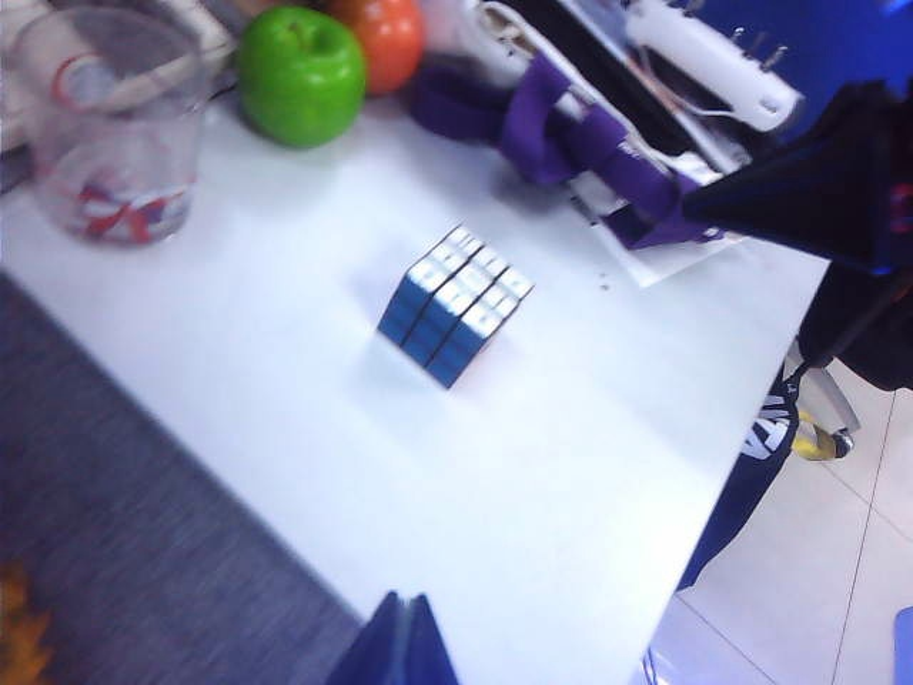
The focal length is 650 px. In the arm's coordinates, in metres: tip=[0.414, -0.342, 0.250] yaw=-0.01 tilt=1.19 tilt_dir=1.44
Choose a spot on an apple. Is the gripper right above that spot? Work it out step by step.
Apple: at (303, 77)
Spot straight below the gripper: below the picture
Gap right in the picture: about -0.055 m
Gap up in the picture: about 0.330 m
Picture right, in the arm's axes = (cos(yaw), sin(yaw)) = (cos(-0.01), sin(-0.01)) = (1.000, -0.010)
Picture up, in the arm's axes = (-sin(yaw), cos(yaw)) = (0.010, 1.000)
Move = gap right * picture right + gap up * picture up = -0.055 * (1.000, -0.010) + 0.330 * (0.010, 1.000) = (-0.052, 0.331) m
Goal = tip + move = (0.414, -0.342) + (-0.052, 0.331) = (0.362, -0.011) m
Length of the move = sqrt((-0.052)^2 + 0.331^2) = 0.335 m
Lined up (within 0.02 m)? 0.335 >= 0.02, so no
